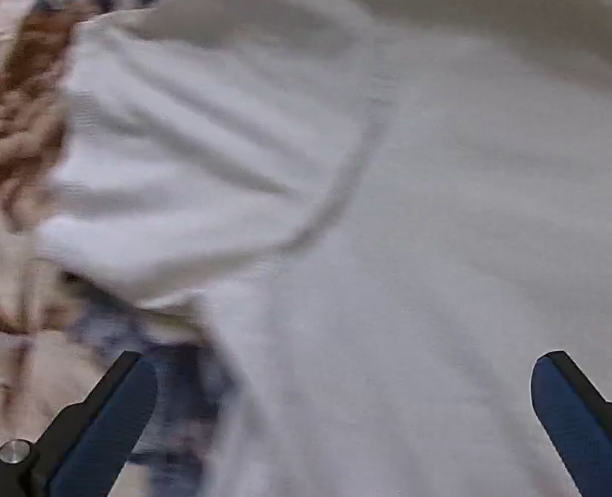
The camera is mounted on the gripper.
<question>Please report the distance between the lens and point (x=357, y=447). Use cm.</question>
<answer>approximately 17.7cm</answer>
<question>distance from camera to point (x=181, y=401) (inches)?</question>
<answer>approximately 8.1in</answer>
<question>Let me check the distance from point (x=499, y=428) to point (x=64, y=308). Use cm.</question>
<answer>approximately 23.4cm</answer>
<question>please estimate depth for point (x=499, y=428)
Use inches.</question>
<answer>approximately 6.5in</answer>
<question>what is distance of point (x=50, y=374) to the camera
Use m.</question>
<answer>approximately 0.231m</answer>
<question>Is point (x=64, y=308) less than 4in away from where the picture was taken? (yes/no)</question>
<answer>no</answer>
